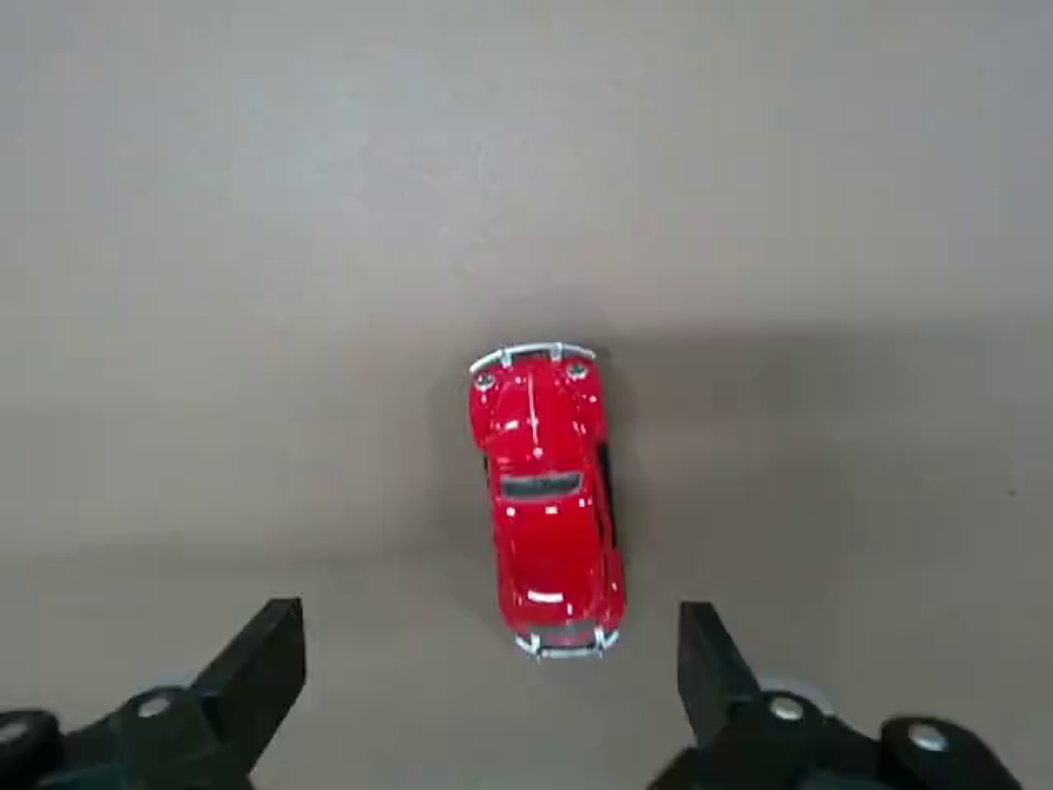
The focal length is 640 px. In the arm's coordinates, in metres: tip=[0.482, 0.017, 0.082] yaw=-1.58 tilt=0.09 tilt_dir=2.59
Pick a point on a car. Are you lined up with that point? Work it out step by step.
Car: pixel (545, 497)
Where the gripper would land: (513, 532)
Offset right in the picture ≈ 0.011 m
Offset up in the picture ≈ 0.012 m
Picture right, in the arm's axes = (cos(yaw), sin(yaw)) = (cos(-1.58), sin(-1.58)) = (-0.009, -1.000)
Picture up, in the arm's axes = (-sin(yaw), cos(yaw)) = (1.000, -0.009)
Move = offset right × picture right + offset up × picture up = 0.011 × (-0.009, -1.000) + 0.012 × (1.000, -0.009) = (0.012, -0.011) m
Goal = tip + move = (0.482, 0.017) + (0.012, -0.011) = (0.494, 0.006) m
Distance to move = √(0.012² + (-0.011)²) = 0.016 m
Lined up (within 0.02 m)? 0.016 < 0.02, so yes
